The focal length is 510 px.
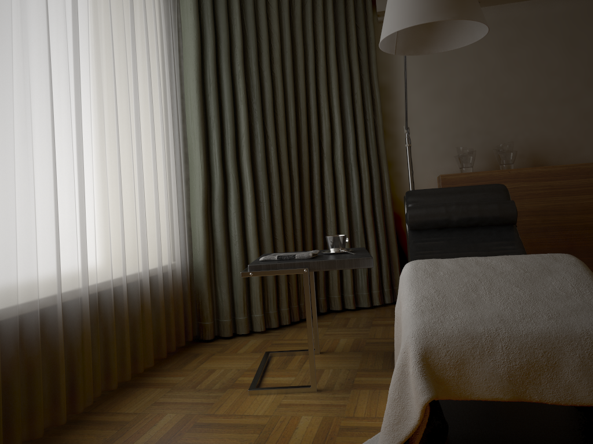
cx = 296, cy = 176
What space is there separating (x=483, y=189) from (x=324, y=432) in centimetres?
174

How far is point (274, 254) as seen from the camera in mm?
2299

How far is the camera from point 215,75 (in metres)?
3.08

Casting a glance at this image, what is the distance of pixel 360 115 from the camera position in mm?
3698

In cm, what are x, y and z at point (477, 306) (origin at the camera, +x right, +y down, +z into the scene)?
(55, 39, 154)

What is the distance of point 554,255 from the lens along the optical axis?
1.79 metres

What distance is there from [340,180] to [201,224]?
42.6 inches

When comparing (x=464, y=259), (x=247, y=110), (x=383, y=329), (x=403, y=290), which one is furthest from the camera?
(x=247, y=110)

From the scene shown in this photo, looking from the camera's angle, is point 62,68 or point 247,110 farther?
point 247,110

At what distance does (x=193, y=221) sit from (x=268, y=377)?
3.59ft

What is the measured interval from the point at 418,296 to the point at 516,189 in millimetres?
2065

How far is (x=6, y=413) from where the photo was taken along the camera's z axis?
1612mm

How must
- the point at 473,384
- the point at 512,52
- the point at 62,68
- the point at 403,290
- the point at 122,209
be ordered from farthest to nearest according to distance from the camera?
the point at 512,52 > the point at 122,209 > the point at 62,68 > the point at 403,290 > the point at 473,384

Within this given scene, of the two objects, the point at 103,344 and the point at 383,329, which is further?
the point at 383,329

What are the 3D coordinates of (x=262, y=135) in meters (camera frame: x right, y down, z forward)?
(-0.22, -0.25, 3.21)

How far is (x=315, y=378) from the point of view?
6.72 feet

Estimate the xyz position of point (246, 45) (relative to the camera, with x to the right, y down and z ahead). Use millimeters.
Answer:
(-315, -830, 3258)

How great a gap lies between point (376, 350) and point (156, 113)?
5.50 ft

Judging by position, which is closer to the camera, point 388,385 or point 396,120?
point 388,385

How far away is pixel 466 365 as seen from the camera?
1406 mm

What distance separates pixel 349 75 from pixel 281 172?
3.03 ft

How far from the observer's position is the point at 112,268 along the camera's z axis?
2.18 metres

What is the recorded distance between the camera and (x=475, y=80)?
3886 millimetres
